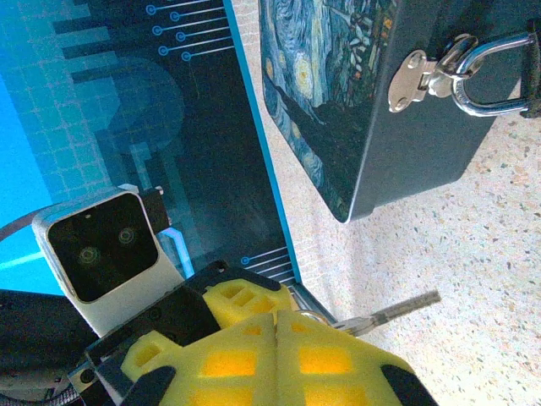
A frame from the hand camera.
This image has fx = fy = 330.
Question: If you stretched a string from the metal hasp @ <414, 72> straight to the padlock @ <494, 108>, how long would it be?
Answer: I'd say 34 mm.

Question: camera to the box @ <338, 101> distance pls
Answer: Approximately 141 mm.

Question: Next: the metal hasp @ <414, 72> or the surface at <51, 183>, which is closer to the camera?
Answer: Should be the metal hasp @ <414, 72>.

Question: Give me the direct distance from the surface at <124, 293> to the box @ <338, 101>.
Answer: ~137 mm

